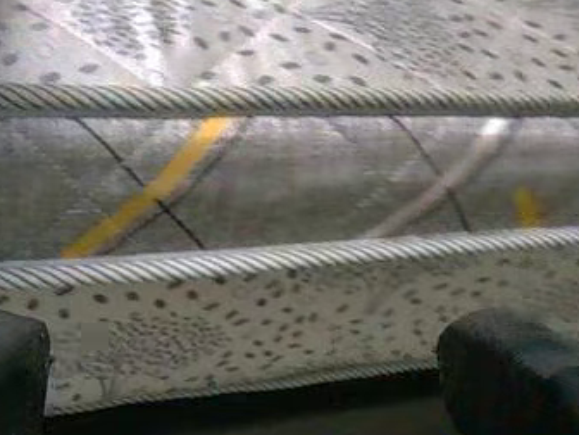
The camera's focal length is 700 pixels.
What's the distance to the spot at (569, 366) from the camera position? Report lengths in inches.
3.1 inches.

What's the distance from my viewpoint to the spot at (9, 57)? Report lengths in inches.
10.2 inches.

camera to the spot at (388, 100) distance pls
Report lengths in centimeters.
31.9 centimeters.

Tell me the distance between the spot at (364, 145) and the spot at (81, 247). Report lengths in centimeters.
12.9 centimeters.

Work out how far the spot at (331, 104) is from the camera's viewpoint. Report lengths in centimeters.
30.6 centimeters.

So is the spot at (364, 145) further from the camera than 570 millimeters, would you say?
Nope.

